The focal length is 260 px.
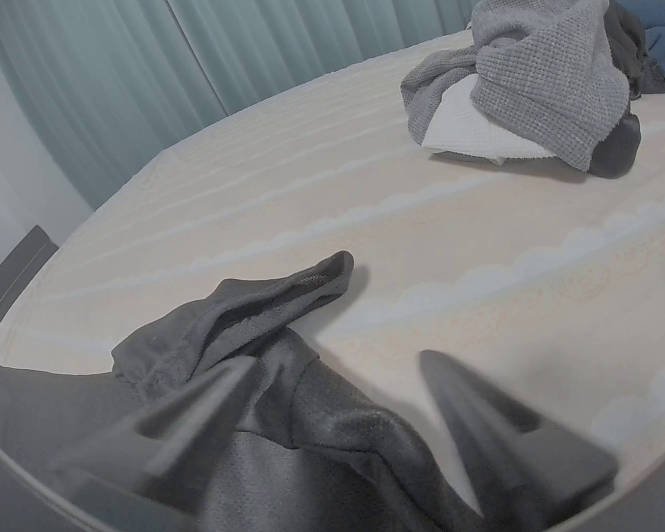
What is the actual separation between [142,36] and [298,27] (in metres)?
0.893

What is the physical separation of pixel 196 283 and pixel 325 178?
0.488 feet

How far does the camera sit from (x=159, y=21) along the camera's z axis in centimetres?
83.0

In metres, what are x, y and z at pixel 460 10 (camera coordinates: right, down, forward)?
(0.643, -1.213, 0.836)

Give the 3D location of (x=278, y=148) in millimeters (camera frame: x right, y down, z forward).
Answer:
(-80, -172, 359)

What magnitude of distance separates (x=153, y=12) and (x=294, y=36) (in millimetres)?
796

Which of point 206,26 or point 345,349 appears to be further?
point 206,26

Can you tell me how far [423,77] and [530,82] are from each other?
0.164 meters

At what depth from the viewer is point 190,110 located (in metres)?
1.209

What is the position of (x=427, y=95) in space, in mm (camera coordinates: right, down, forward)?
(91, -156, 206)

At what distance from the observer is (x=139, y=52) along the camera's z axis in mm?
942

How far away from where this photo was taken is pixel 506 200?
0.143 metres

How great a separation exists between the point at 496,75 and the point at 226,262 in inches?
9.21

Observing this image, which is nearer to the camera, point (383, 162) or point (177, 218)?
point (383, 162)

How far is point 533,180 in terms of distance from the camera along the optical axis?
0.143 m

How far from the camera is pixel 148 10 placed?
77.5 centimetres

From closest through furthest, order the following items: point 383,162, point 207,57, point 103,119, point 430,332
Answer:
point 430,332 → point 383,162 → point 207,57 → point 103,119

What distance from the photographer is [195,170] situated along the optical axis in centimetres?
47.1

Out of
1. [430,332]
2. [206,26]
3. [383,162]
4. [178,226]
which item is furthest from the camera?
[206,26]

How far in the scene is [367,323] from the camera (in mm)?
128

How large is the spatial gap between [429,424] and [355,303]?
0.073 m

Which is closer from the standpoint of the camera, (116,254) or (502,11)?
(502,11)

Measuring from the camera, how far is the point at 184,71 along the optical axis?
41.13 inches
